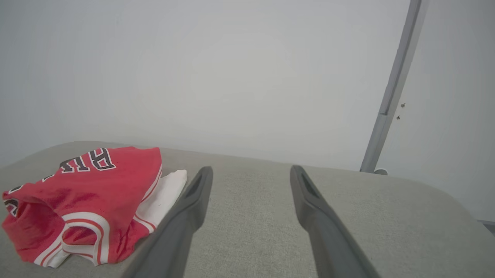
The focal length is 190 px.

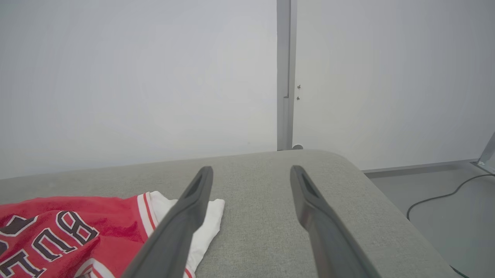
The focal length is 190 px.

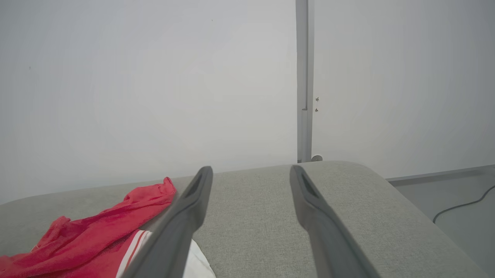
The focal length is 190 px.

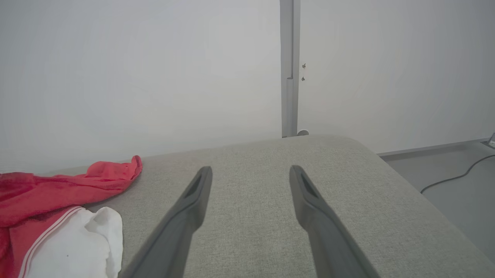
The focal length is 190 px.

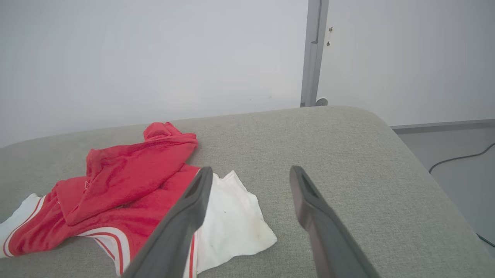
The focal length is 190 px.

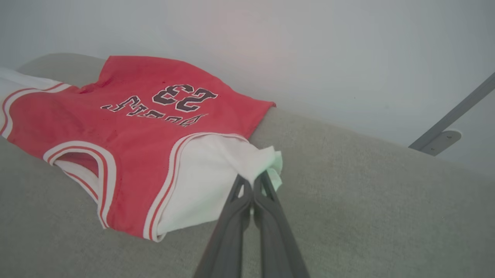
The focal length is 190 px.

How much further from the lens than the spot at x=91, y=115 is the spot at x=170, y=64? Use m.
0.102m

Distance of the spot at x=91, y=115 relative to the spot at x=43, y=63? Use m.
0.388m

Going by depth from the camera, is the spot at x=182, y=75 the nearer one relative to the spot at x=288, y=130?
no

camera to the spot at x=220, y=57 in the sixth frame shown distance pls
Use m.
0.450m

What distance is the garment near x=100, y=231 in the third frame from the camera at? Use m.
0.302m

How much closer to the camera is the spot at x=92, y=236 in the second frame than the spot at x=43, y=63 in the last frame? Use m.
0.225m

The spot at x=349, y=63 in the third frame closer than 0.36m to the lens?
no

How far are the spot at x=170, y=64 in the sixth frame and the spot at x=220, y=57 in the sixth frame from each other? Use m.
0.121m

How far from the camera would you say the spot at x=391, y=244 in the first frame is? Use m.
0.260m

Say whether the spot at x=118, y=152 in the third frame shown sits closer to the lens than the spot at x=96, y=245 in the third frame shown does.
no

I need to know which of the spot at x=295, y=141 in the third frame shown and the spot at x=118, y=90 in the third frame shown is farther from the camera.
the spot at x=295, y=141 in the third frame shown

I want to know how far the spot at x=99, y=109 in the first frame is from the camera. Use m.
0.716m

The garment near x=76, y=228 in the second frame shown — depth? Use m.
0.243m

